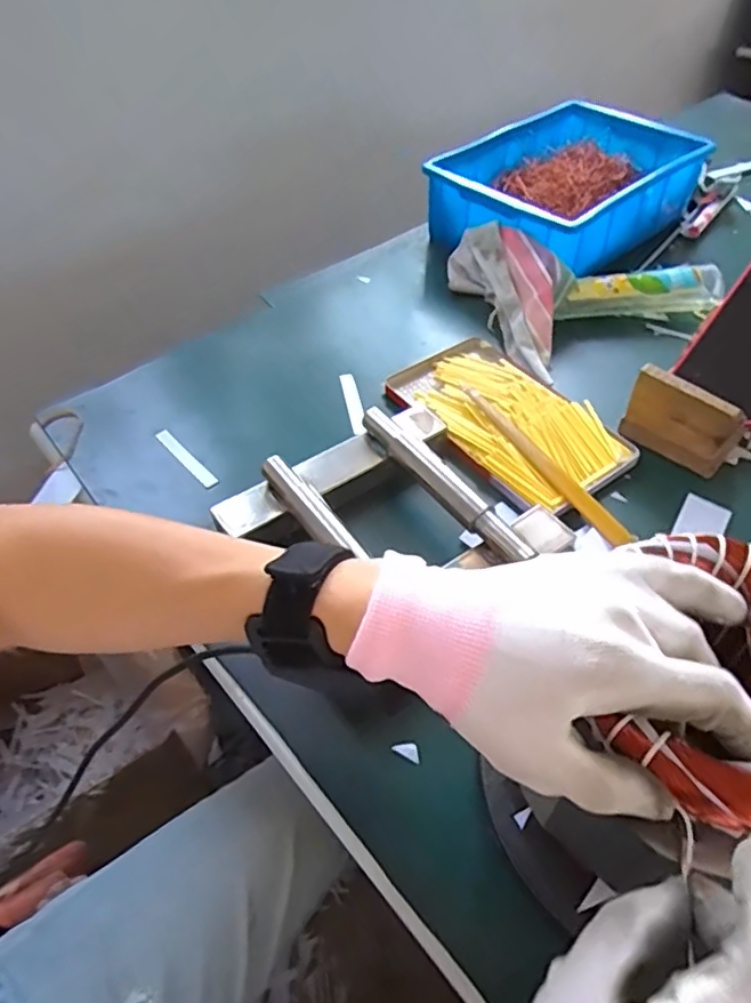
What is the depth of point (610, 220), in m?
0.714
